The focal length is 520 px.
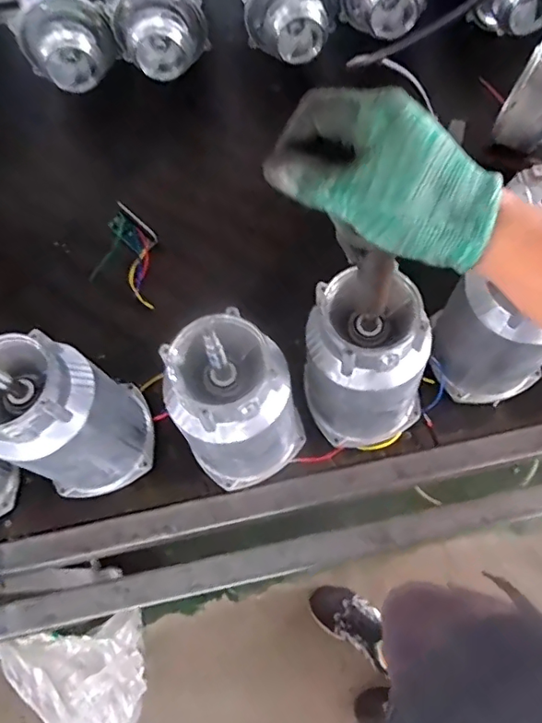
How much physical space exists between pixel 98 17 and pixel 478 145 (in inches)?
24.16

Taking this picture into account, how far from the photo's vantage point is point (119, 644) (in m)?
1.192

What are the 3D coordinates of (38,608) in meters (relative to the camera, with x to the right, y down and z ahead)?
(-0.256, 0.273, 0.587)

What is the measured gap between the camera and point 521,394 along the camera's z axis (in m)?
0.625

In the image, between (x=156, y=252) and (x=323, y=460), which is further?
(x=156, y=252)

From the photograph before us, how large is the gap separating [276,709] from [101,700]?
1.396 ft

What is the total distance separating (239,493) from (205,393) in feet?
0.625

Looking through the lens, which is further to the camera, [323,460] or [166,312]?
[166,312]

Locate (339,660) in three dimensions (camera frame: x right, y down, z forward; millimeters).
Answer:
(169, 727, 1264)

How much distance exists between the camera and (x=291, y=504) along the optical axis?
0.617 metres

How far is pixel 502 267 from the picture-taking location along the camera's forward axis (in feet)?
1.004

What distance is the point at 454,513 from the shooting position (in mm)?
592

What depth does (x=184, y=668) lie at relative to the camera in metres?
1.287

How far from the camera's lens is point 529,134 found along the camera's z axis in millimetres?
706

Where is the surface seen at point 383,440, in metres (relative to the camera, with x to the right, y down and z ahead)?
(0.137, 0.096, 0.627)

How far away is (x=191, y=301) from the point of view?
74.1cm

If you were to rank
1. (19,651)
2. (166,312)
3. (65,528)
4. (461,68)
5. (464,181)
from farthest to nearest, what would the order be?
(19,651)
(461,68)
(166,312)
(65,528)
(464,181)

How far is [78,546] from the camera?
61.1 centimetres

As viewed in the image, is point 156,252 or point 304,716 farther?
point 304,716

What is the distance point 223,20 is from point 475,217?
0.927 metres

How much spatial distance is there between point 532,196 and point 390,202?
485 mm

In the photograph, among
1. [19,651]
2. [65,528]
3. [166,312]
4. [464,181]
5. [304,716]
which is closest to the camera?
[464,181]

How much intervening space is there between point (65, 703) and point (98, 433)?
85.8cm
